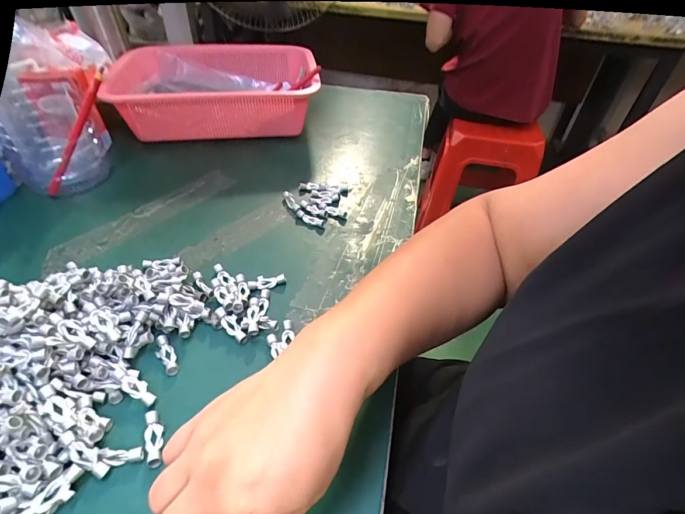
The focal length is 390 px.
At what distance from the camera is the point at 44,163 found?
1.499ft

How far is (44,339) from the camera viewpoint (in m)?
0.274

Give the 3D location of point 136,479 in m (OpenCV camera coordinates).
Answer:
(-0.135, 0.145, 0.252)

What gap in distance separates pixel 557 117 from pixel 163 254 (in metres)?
2.587

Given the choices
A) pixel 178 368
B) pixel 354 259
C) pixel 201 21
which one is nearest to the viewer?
pixel 178 368

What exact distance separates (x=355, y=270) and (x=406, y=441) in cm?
16.4

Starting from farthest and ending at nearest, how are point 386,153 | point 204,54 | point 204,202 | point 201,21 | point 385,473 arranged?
point 201,21, point 204,54, point 386,153, point 204,202, point 385,473

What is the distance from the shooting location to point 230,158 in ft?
1.745

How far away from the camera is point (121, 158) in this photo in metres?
0.528

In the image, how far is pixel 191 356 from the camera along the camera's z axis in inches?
12.65

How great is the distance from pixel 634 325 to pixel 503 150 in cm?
121.4

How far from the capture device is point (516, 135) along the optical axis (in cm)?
124.7

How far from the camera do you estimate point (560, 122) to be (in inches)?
92.29

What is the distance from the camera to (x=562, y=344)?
17.8 centimetres

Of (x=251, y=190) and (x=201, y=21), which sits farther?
(x=201, y=21)

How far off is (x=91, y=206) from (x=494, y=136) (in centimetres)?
115.7

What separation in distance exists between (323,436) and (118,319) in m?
0.213

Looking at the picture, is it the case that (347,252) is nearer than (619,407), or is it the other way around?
(619,407)

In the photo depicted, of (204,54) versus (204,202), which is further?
(204,54)

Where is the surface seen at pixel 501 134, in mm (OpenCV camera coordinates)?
(514, -398, 1245)

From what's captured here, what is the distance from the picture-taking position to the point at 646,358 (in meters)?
0.149

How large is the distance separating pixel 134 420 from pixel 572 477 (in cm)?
27.4

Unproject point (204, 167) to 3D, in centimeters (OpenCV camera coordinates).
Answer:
(-18.5, -11.9, 51.5)
